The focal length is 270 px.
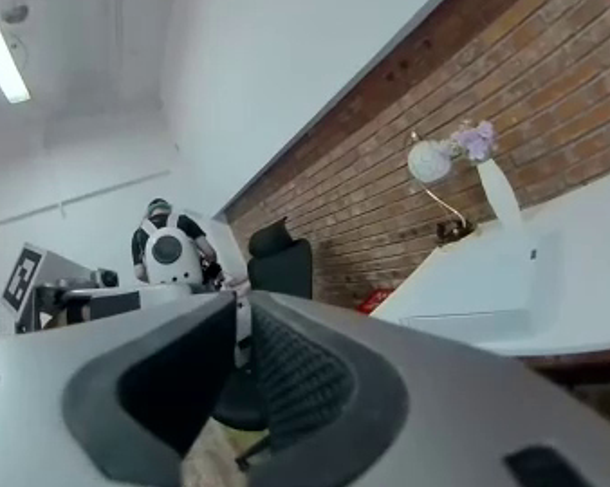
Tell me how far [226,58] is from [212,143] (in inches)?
32.01

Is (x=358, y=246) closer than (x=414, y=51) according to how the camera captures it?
No

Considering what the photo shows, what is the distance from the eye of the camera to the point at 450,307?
64.2 centimetres

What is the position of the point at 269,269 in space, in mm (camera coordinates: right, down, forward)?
(-199, 155, 1613)

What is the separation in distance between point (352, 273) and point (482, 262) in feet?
3.170

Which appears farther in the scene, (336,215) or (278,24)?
(336,215)

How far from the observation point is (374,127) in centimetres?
111.3

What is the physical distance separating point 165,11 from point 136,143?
1.625m

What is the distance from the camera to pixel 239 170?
75.15 inches

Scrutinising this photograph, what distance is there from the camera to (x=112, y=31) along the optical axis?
4.933ft

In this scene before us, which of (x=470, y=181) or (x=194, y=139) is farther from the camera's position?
(x=194, y=139)

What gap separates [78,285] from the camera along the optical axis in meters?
0.181

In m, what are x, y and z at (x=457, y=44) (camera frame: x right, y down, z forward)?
(0.539, -0.595, 0.712)

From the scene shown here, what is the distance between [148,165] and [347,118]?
2.582 m

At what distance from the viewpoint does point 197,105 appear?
1996 mm

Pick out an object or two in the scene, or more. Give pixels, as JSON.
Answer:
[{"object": "folder", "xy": [482, 282]}]

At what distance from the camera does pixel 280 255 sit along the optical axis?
155.9cm

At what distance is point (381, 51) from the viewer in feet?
2.596
